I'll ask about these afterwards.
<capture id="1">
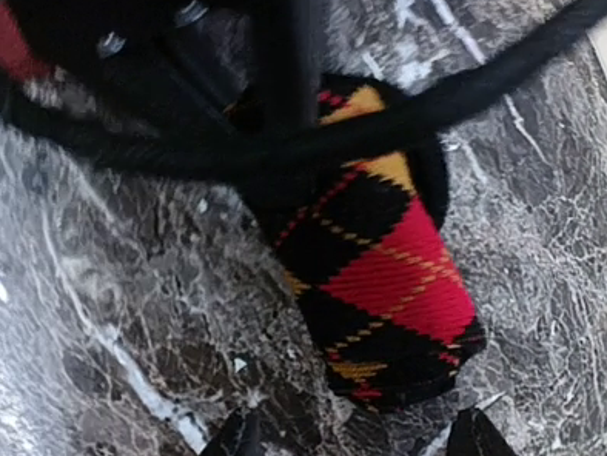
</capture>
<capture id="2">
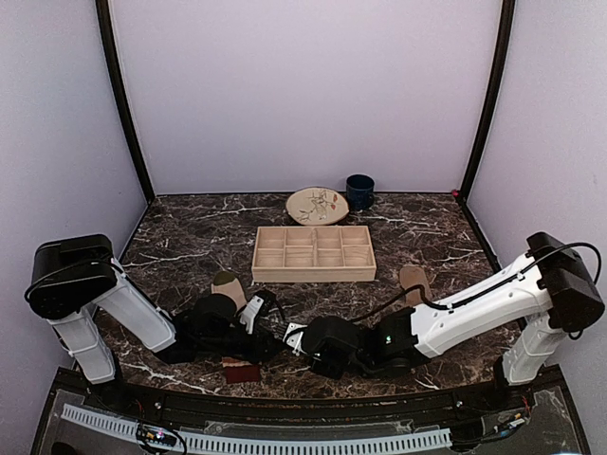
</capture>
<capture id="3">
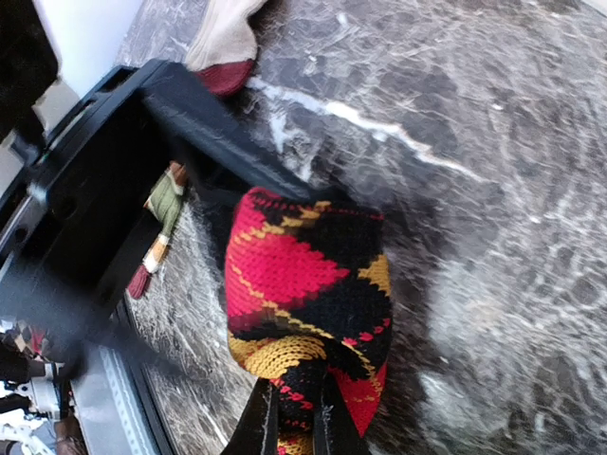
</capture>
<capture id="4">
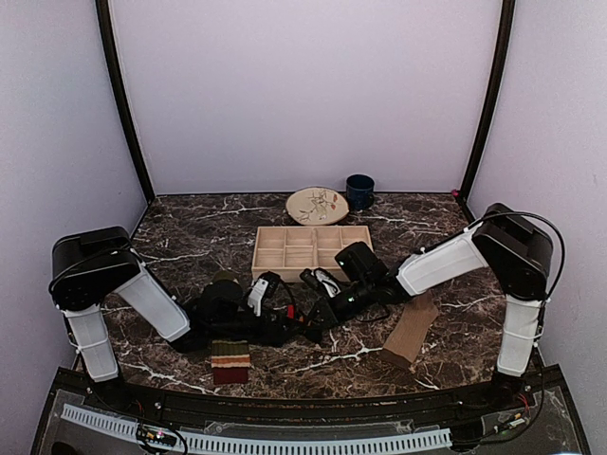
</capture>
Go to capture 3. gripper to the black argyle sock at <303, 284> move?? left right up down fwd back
right 0.2 cm, up 4.4 cm and back 0.2 cm
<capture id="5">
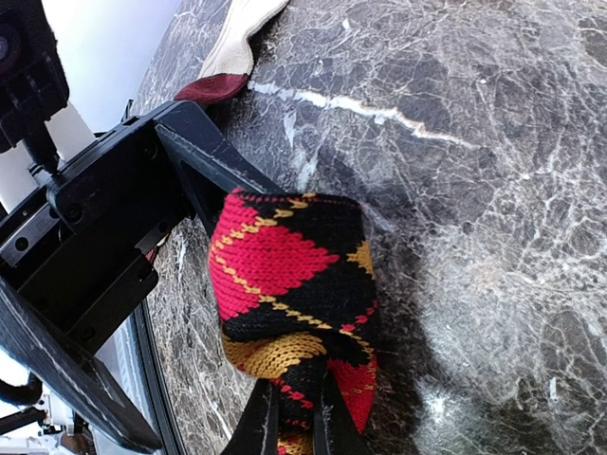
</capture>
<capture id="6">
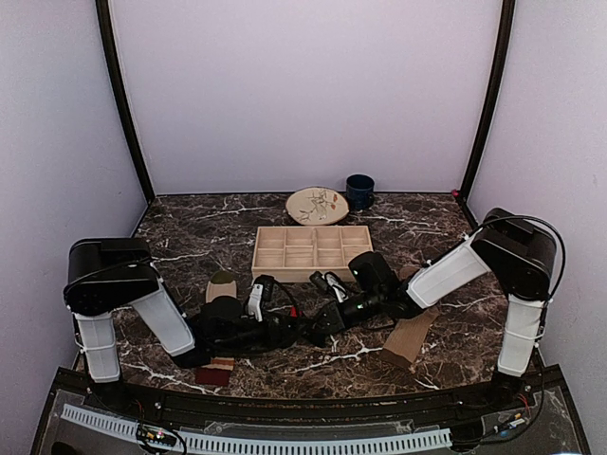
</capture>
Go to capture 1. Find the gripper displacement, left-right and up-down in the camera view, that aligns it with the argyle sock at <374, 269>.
right 0.5 cm and up 0.9 cm
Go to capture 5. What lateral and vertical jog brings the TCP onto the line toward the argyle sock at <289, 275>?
left 0.2 cm and up 4.6 cm
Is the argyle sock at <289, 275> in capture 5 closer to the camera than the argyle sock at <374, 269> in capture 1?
yes
